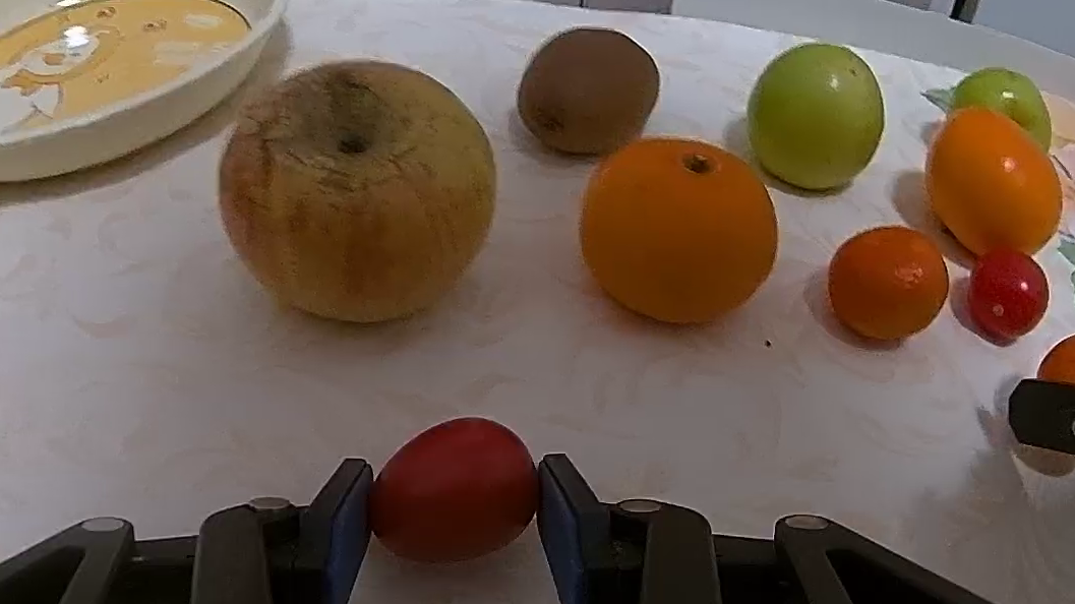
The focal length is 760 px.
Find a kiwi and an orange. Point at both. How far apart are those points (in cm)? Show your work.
Kiwi: pixel (589, 87), depth ≈ 25.6 cm
Orange: pixel (679, 226), depth ≈ 19.3 cm
Difference across the image ≈ 5.6 cm
Depth difference = 25.6 - 19.3 = 6.3 cm
Total distance = sqrt(difference across the image^2 + depth difference^2) = sqrt(5.6^2 + 6.3^2) = 8.4 cm
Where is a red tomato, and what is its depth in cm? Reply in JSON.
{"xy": [1007, 281], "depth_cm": 20.4}
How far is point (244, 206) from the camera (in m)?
0.18
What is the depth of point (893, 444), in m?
0.19
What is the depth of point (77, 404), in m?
0.19
